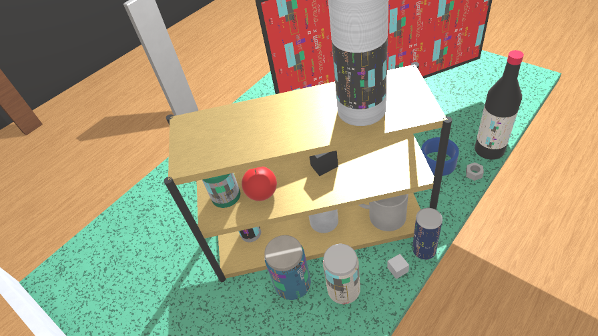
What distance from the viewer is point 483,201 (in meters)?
2.014

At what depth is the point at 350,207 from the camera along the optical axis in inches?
43.93

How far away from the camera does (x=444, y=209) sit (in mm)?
1099

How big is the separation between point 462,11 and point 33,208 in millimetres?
2226

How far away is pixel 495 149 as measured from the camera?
114.7cm

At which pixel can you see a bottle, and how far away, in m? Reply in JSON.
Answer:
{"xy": [500, 111], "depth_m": 1.054}

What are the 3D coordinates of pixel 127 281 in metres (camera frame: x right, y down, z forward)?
(-0.409, 0.270, 1.081)

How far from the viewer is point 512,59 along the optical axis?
0.973 m

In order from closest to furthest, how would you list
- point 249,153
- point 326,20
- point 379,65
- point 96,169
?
point 379,65, point 249,153, point 326,20, point 96,169

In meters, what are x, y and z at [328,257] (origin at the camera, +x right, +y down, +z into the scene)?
(0.059, 0.177, 0.893)

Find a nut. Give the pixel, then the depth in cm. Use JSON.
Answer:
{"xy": [474, 168], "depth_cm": 115.6}

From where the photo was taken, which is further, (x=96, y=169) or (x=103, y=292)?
(x=96, y=169)

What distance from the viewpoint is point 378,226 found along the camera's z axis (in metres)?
1.059

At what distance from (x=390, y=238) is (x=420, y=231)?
11.9 cm

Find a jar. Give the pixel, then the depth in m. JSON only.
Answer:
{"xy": [342, 273], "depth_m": 0.871}

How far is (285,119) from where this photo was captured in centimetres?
83.7

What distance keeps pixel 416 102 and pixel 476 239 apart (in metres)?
1.269

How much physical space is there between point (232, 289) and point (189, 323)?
0.116 metres

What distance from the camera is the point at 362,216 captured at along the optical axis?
1.095 m

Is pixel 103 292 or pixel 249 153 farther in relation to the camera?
pixel 103 292
